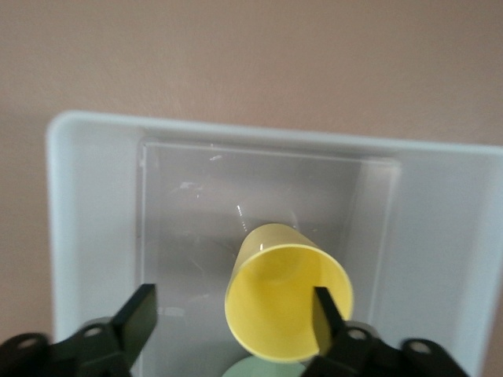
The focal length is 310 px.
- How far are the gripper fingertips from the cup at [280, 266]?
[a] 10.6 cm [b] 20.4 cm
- a
